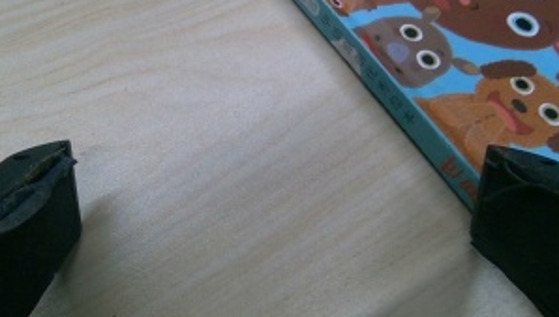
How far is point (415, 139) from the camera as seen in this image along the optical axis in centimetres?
11.2

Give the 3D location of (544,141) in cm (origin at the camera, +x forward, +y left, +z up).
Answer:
(10.8, -6.6, 0.4)

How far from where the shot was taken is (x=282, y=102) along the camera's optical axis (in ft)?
0.377

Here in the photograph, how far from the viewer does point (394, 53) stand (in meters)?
0.114

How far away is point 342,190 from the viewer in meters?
0.107

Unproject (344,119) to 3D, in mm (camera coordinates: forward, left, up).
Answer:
(115, -18, 11)

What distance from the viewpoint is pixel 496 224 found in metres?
0.085

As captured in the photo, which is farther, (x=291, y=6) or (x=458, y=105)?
(x=291, y=6)

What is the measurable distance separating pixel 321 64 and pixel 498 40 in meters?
0.049

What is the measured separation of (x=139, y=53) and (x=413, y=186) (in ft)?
0.279

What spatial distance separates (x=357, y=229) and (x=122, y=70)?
78 mm

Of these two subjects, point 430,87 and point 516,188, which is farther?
point 430,87

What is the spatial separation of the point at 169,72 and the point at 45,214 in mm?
58

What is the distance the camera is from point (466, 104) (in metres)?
0.110

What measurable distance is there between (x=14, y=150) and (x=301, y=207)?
0.249ft

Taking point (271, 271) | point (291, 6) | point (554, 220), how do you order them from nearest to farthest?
point (554, 220), point (271, 271), point (291, 6)

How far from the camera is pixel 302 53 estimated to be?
0.402ft

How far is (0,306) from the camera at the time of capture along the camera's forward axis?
6.0 cm

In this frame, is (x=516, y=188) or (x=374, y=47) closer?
(x=516, y=188)

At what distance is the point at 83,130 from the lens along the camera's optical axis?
0.104 metres

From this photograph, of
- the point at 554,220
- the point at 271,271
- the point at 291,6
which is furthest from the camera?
the point at 291,6

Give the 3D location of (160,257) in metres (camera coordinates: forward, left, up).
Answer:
(0.094, 0.028, -0.023)

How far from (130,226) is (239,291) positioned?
0.030 metres
